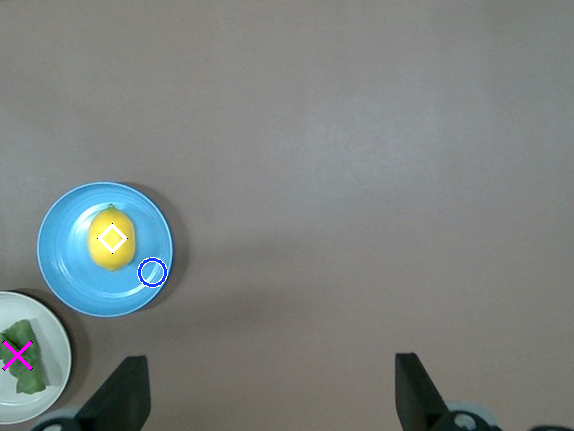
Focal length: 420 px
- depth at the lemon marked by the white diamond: 56.8 centimeters
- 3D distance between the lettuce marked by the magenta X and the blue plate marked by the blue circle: 23.2 centimeters
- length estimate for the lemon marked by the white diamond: 8.8 centimeters
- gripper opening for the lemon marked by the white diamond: 6.1 centimeters
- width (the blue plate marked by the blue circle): 19.7 centimeters
